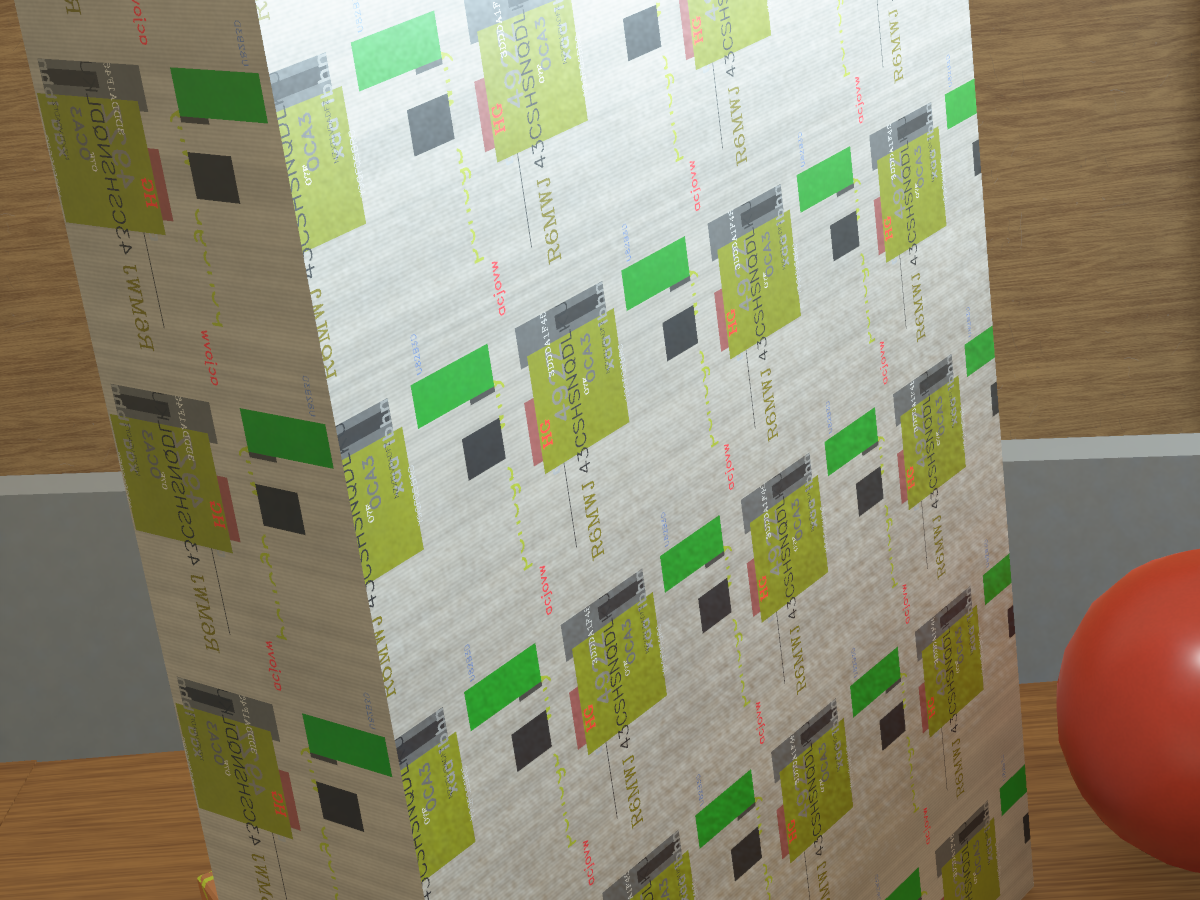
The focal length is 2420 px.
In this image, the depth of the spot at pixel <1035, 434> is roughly 2.95m.
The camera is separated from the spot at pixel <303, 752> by 0.40m.
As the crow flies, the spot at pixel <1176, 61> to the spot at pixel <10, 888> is 2.34m.
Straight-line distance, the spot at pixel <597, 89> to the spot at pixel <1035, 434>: 2.60m.
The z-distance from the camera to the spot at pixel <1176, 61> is 2.76m.
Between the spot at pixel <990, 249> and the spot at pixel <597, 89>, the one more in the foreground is the spot at pixel <597, 89>.
